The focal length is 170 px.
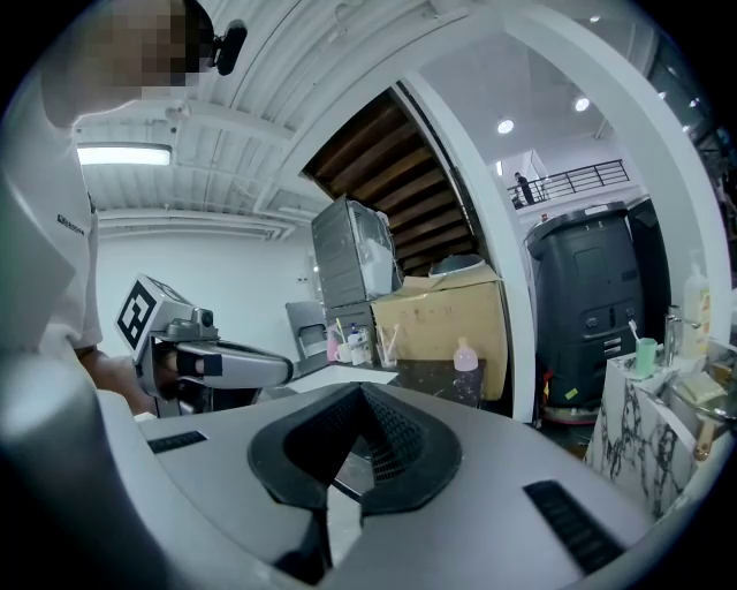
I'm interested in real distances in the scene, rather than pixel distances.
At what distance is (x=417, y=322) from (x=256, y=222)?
2.568 metres

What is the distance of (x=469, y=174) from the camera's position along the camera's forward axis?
2.182ft

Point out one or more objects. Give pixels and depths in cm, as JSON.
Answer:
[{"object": "bottle", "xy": [464, 360], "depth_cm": 50.7}]

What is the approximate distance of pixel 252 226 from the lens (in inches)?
85.93

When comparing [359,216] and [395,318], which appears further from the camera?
[359,216]

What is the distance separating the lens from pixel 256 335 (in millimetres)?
2226

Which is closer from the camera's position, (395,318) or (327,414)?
(327,414)

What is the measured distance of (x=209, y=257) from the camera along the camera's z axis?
76.80 inches

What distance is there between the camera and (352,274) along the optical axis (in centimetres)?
126.2

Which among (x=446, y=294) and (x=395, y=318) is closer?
(x=446, y=294)

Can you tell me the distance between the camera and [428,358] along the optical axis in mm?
678

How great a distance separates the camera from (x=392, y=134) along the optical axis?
1.323 meters

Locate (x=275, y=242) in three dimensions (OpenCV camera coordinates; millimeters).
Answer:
(-1572, -906, 2748)

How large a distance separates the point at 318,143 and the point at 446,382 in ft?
6.597

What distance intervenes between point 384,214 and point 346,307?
3.201 ft

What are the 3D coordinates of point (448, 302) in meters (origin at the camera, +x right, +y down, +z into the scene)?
(0.291, 0.027, 0.583)

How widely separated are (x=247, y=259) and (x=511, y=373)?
10.508 ft

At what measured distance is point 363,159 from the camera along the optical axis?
158.5 cm
